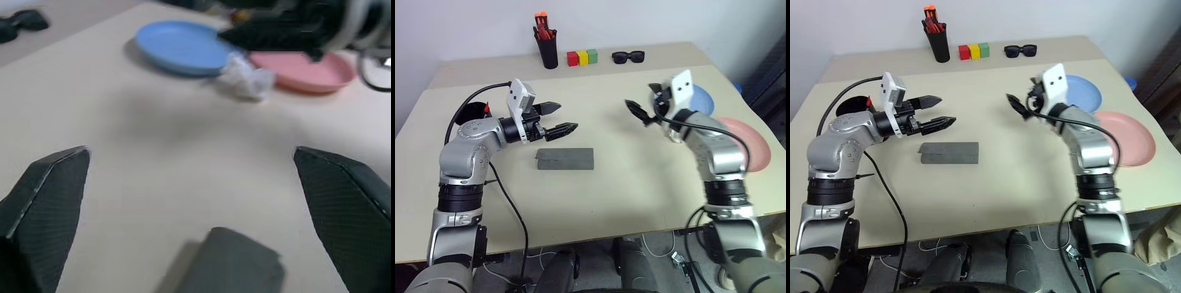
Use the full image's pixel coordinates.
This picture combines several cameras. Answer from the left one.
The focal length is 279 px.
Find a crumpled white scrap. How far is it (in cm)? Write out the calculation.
Position in the image: (245, 79)
Edges: (224, 66), (266, 91)
Span in the image = sqrt((266 - 224)^2 + (91 - 66)^2) = 49 px
Actual span ≈ 7.3 cm
Distance = focal length * actual span / span in the image = 279 * 7.3 / 49 = 41.6 cm
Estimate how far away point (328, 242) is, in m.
0.079
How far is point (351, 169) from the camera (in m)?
0.073
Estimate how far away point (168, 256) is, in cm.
21.3
